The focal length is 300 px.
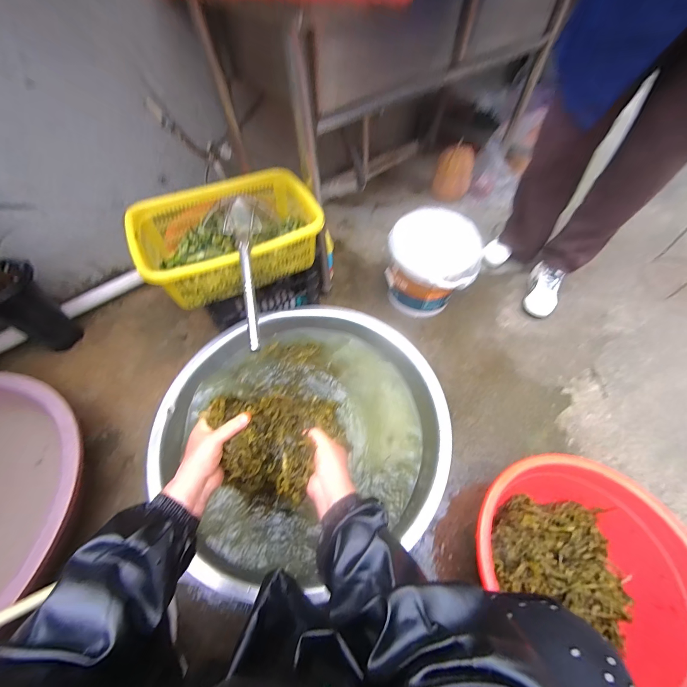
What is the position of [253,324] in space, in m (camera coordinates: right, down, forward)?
(-0.176, -0.037, 0.596)

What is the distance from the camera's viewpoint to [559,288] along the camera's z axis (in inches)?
41.29

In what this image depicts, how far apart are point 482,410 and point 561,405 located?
0.774 feet

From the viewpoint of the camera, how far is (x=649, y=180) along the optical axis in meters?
0.795

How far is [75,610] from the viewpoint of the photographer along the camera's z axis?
0.284m

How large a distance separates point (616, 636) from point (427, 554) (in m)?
0.363

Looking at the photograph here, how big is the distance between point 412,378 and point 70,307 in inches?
44.78

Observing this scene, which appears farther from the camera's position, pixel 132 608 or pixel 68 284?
pixel 68 284

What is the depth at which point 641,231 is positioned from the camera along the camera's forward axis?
128.0cm

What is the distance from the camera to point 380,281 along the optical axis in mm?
1190

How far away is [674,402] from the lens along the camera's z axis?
2.849 ft

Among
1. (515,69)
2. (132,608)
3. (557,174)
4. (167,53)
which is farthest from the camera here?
(515,69)

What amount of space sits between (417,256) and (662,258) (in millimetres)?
1024

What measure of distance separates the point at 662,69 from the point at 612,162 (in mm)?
202

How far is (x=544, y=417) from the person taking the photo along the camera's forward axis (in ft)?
2.831

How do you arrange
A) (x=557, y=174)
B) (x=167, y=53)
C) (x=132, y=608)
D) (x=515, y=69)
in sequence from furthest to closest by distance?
(x=515, y=69), (x=557, y=174), (x=167, y=53), (x=132, y=608)

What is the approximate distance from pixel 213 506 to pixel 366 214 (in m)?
1.276

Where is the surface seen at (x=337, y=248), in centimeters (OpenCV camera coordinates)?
(-2.7, -40.0, 127.9)

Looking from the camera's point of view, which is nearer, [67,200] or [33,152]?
[33,152]

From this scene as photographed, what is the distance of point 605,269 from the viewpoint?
1182mm

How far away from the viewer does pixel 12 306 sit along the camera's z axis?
0.831 meters

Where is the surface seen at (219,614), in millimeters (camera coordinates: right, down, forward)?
(-266, 580, 649)

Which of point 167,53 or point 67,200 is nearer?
point 167,53
